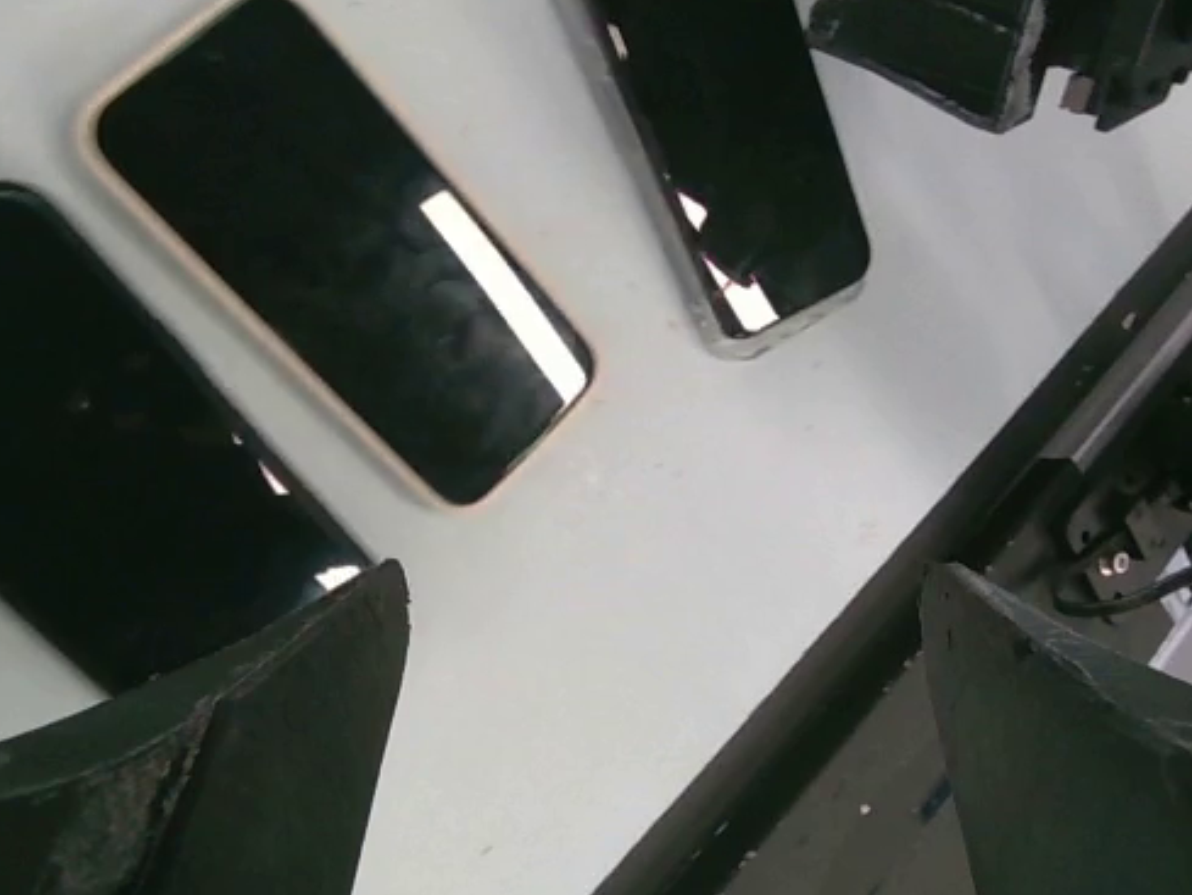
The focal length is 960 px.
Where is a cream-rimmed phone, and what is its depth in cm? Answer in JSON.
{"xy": [335, 247], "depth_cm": 27.1}
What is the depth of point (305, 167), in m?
0.265
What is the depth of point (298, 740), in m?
0.107
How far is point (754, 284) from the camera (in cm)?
34.1
